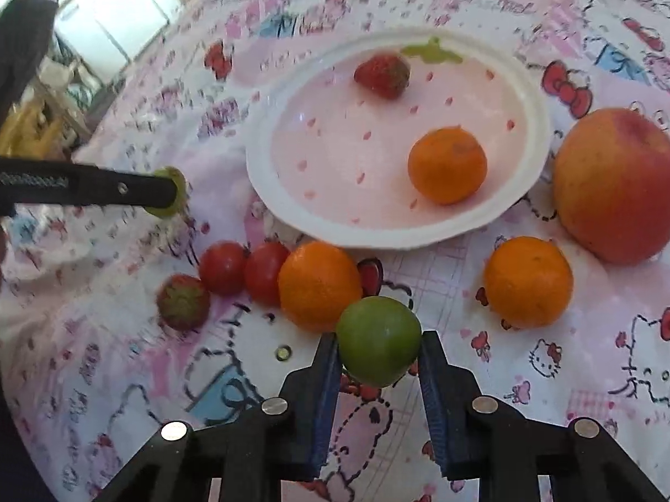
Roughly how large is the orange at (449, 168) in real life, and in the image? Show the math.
Physical span ≈ 4.1 cm
Edge pixels: (424, 135), (470, 196)
Span in pixels = sqrt((470 - 424)^2 + (196 - 135)^2) = 76 px
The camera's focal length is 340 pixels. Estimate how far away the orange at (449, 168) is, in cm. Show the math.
Distance = focal length * physical span / span in pixels = 340 * 4.1 / 76 = 18.3 cm
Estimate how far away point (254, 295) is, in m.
0.178
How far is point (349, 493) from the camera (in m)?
0.118
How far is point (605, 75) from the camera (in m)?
0.188
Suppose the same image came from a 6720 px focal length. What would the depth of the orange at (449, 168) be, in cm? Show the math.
Distance = focal length * physical span / span in pixels = 6720 * 4.1 / 76 = 362.5 cm
